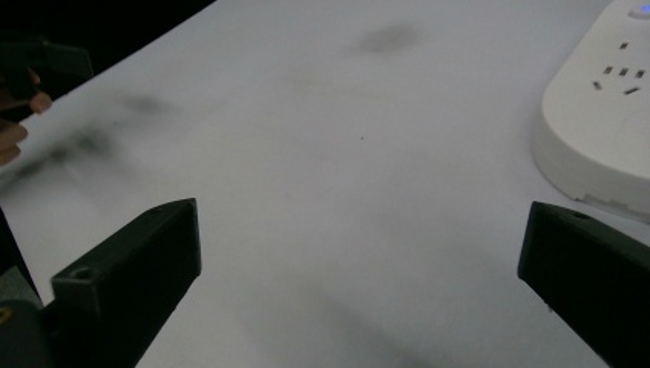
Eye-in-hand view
Taking depth into account, what's the distance between pixel <167, 215> and pixel <537, 312>? Roughly is fine.
Approximately 14cm.
Who's farther from the camera here, pixel <517, 235> or pixel <537, 312>?
Pixel <517, 235>.
depth of pixel <497, 304>
Roughly is fine.
Approximately 14cm.
